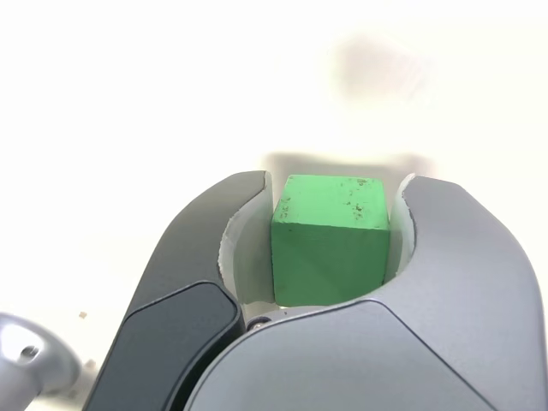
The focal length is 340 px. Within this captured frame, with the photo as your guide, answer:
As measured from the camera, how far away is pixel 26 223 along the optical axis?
0.740 feet

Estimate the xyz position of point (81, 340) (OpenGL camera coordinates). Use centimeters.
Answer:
(-16.4, -11.6, -28.6)

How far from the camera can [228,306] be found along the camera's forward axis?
0.223 ft

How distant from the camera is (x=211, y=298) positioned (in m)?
0.070

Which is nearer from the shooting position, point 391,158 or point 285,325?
point 285,325

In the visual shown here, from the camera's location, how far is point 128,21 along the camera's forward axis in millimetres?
149

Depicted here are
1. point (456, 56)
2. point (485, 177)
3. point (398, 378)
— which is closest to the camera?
point (398, 378)

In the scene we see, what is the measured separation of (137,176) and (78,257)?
91 millimetres

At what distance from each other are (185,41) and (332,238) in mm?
110

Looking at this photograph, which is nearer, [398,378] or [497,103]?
[398,378]

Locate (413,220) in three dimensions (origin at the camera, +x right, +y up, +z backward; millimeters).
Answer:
(34, -3, -79)

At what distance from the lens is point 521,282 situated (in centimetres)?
6.3

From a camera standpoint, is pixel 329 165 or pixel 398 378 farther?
pixel 329 165

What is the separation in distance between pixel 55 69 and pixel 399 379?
19.7 centimetres

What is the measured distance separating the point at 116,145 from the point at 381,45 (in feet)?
0.467

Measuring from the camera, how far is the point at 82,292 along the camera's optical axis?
0.829 feet

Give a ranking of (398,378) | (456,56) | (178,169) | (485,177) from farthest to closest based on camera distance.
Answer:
1. (178,169)
2. (485,177)
3. (456,56)
4. (398,378)

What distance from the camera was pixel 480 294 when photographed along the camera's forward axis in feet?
0.200

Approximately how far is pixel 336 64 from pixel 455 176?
0.254ft

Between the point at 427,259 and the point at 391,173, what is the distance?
10.1cm

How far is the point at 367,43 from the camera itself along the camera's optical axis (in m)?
0.137

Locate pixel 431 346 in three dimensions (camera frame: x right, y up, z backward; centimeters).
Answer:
(2.6, -2.3, -5.4)

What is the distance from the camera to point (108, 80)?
0.165 meters
